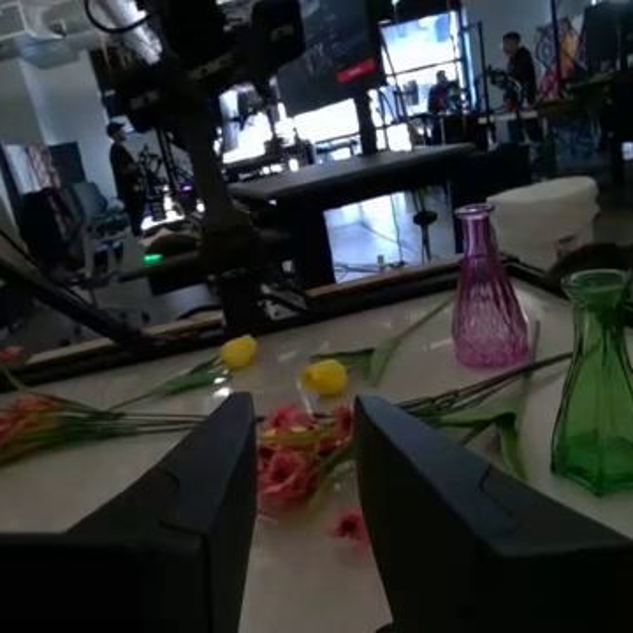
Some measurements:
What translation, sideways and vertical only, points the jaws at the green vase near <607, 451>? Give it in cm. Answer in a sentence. The in-plane displacement between the gripper axis and the green vase near <607, 451> amounts to 20.4 centimeters right and 13.8 centimeters down.
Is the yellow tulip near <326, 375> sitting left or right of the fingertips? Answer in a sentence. The lateral correction needed for the yellow tulip near <326, 375> is to the right.
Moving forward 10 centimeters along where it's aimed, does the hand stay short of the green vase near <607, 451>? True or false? True
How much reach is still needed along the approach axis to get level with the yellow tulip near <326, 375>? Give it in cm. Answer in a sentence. To be level with the yellow tulip near <326, 375>, the gripper must still advance 39.5 centimeters.
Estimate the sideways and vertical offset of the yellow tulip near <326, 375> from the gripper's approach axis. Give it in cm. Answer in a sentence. To line the gripper up with the yellow tulip near <326, 375> in its own frame, it should move 6.0 centimeters right and 18.3 centimeters down.
